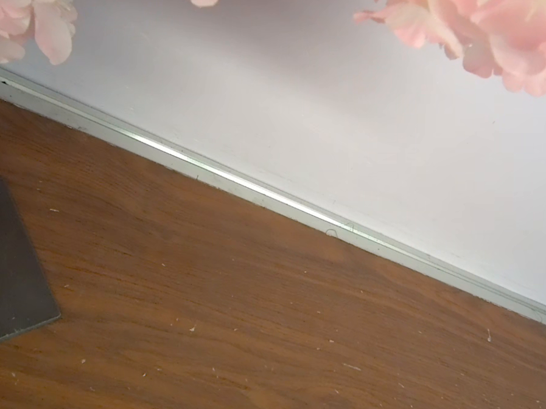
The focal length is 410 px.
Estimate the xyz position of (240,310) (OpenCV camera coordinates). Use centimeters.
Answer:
(-3.0, 9.9, 40.8)

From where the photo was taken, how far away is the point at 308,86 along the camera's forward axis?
41.6 cm

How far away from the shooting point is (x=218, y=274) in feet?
1.38

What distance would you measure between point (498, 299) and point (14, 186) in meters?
0.61

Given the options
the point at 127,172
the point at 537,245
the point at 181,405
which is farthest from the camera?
the point at 537,245

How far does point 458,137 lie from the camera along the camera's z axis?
1.406 feet

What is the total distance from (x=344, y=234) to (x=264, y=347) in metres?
0.19

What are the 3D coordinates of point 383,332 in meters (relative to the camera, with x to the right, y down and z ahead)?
(0.128, 0.139, 0.462)

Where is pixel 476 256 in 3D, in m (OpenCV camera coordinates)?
(0.289, 0.070, 0.558)

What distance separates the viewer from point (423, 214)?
1.691 ft

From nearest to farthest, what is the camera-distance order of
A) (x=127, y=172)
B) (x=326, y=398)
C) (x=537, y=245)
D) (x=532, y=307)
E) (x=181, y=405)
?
(x=181, y=405) < (x=326, y=398) < (x=127, y=172) < (x=537, y=245) < (x=532, y=307)

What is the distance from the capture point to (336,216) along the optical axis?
529 mm

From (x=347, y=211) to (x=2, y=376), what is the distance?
38.4 cm

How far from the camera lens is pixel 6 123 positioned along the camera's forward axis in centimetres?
42.0

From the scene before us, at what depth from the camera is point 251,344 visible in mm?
393

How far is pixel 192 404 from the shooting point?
34.4 cm

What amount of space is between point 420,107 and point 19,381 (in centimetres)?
41.2

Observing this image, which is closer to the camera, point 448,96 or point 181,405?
point 181,405

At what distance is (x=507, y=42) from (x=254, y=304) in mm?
356

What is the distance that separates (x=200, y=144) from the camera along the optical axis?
1.591 feet

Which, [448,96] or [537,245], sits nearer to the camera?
[448,96]

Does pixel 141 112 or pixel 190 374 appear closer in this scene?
pixel 190 374

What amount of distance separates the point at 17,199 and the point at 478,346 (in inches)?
21.23
